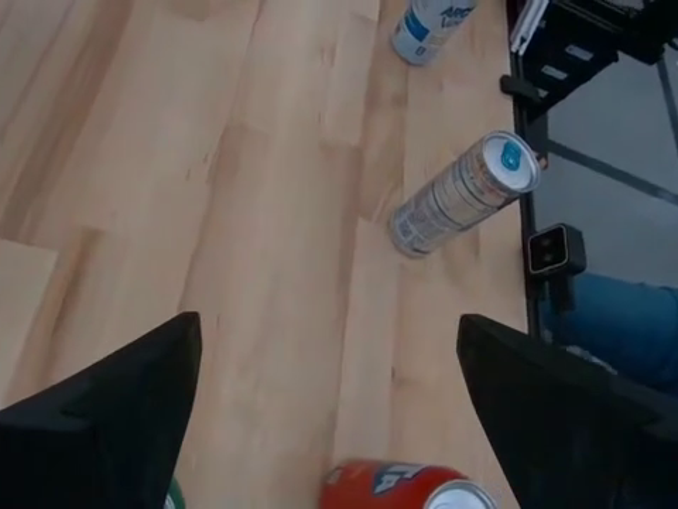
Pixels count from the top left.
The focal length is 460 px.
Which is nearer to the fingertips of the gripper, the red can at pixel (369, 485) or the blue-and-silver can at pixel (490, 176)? The red can sits closer.
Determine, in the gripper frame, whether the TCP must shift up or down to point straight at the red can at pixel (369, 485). Move the gripper down.
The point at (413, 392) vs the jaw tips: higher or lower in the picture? In the picture, the point at (413, 392) appears lower than the jaw tips.
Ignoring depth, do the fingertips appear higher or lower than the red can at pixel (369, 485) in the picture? In the picture, the fingertips appear higher than the red can at pixel (369, 485).
